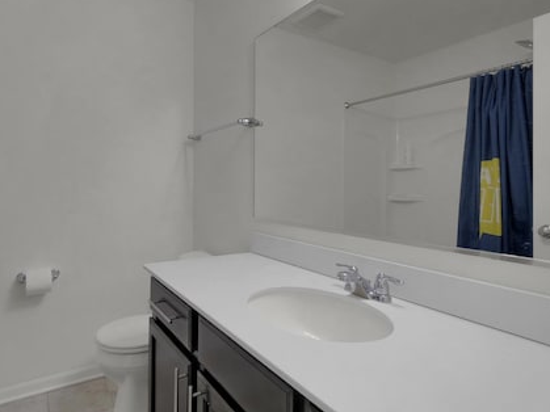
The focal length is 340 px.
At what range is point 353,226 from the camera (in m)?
1.32

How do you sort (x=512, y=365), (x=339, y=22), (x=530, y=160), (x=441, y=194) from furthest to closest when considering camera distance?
(x=339, y=22), (x=441, y=194), (x=530, y=160), (x=512, y=365)

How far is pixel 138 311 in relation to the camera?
210 cm

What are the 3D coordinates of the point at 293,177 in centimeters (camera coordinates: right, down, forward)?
(7, -13, 158)

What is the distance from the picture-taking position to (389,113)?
1192 millimetres

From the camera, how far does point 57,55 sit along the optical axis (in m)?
1.70

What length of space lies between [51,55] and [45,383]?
6.01ft

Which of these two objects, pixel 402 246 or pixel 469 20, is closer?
pixel 469 20

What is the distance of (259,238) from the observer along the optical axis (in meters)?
1.71

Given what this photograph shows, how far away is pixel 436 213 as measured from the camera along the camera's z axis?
3.60 feet

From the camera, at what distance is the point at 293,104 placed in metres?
1.55

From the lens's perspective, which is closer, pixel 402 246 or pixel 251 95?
pixel 402 246

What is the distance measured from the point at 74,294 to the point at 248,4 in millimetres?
1882

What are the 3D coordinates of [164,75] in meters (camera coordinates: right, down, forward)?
(-0.73, -0.86, 2.11)

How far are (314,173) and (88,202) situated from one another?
4.33 feet

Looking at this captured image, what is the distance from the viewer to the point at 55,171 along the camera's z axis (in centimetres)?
174

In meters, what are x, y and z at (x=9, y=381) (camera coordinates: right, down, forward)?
(-1.42, 0.94, 1.65)

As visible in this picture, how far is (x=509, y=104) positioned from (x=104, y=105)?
1880mm

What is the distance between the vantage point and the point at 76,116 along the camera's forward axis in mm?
1785

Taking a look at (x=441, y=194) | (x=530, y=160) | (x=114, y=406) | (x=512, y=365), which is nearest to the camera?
(x=512, y=365)

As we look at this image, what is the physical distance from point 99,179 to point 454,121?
5.79 feet

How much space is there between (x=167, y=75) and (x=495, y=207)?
1.91 meters

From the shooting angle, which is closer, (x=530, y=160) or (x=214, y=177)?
(x=530, y=160)
